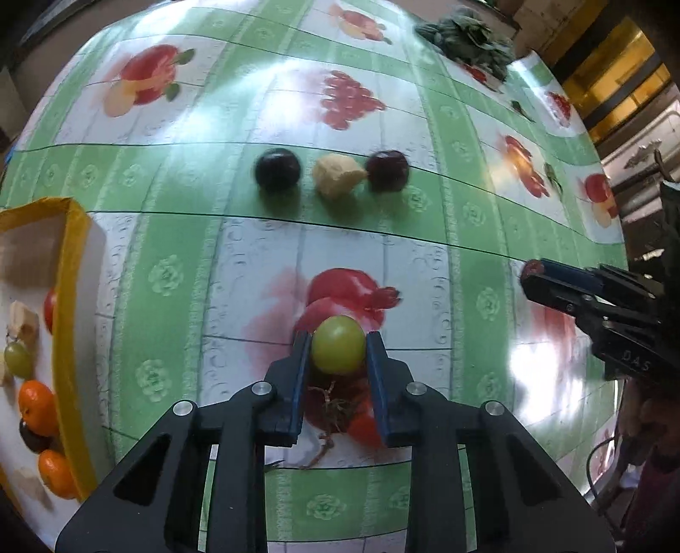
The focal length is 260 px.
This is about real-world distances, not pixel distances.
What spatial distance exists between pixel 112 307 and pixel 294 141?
0.526 ft

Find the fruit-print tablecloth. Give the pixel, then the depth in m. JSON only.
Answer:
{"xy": [191, 264], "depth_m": 0.129}

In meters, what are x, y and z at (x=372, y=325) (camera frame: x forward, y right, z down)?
(0.140, 0.020, 0.026)

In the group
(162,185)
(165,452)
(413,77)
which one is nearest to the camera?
(165,452)

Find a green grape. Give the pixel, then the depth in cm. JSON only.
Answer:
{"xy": [338, 351], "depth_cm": 10.9}

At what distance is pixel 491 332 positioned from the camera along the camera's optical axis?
155 millimetres

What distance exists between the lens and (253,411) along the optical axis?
0.226 ft

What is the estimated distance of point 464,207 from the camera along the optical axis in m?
0.18

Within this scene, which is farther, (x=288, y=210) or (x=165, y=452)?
(x=288, y=210)

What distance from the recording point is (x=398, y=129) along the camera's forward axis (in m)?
0.19

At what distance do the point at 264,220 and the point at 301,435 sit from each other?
11.9 cm

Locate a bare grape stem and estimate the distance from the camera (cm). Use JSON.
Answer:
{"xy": [330, 409], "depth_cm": 12.3}

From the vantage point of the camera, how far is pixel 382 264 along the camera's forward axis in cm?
15.1

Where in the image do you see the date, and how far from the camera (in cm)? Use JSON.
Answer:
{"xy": [534, 268], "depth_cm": 14.5}

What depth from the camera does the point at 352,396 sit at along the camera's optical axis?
0.418 feet

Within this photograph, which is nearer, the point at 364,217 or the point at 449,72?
the point at 364,217

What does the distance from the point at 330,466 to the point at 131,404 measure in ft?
0.38

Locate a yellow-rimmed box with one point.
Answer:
[72,298]

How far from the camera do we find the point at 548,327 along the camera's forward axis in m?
0.17

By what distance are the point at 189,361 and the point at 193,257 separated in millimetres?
57

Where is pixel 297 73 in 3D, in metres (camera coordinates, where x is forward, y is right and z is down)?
(0.186, -0.036, -0.188)

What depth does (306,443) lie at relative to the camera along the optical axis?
4.56 inches
